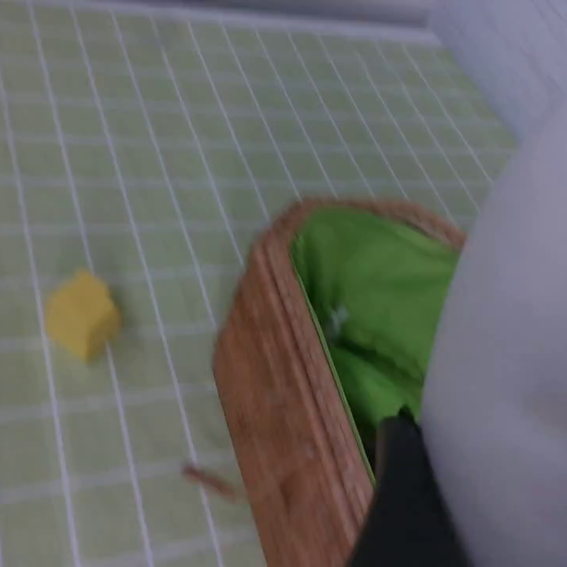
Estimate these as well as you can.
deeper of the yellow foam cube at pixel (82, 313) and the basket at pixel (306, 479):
The yellow foam cube.
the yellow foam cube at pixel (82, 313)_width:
5.5 cm.
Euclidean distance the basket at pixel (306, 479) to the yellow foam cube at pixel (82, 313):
21.0 cm.
